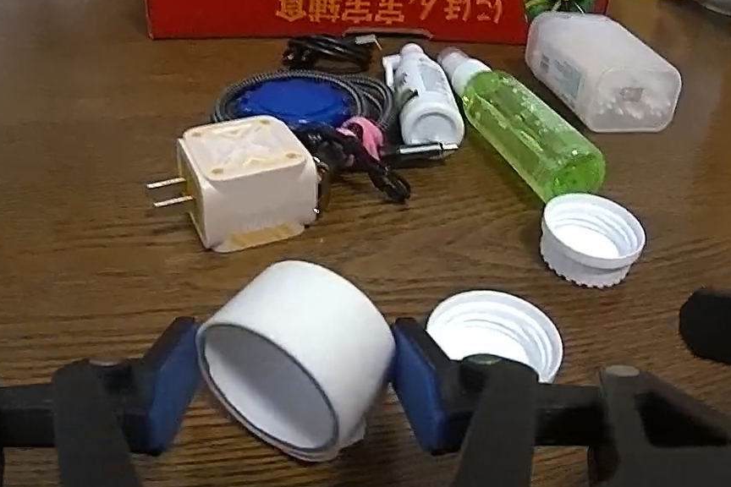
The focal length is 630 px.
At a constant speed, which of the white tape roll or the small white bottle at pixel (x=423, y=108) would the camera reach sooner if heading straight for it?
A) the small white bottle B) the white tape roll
B

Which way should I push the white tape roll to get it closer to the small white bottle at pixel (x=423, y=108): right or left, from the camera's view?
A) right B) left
A

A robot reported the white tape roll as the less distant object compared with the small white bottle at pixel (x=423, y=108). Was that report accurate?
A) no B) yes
B

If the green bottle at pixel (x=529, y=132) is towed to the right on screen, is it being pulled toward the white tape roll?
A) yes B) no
B

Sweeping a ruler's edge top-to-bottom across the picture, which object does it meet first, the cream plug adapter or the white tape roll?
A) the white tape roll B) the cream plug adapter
B

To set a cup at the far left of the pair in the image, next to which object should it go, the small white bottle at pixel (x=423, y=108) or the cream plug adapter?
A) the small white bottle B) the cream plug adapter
B

